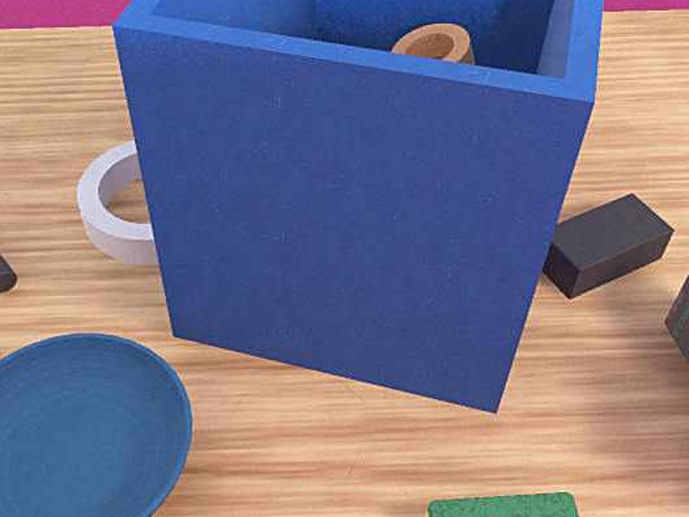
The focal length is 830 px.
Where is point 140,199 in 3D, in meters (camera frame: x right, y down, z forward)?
(-0.148, -0.043, 0.593)

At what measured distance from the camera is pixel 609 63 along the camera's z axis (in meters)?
0.72

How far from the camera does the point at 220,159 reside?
39.1cm

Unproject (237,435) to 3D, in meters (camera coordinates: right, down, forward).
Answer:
(-0.061, 0.100, 0.467)

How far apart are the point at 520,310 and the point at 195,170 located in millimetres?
174

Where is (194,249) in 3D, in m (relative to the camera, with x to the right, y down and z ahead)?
(-0.081, -0.005, 0.444)

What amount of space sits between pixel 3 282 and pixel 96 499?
6.65 inches

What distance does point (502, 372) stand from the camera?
454 mm

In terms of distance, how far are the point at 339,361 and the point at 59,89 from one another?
364 millimetres

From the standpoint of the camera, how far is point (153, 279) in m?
0.54

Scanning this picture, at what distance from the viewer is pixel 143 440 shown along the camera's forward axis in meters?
0.46

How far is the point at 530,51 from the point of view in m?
0.64

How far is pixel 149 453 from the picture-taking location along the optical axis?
1.477ft

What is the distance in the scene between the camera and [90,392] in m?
0.47

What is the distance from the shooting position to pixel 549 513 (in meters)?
0.42
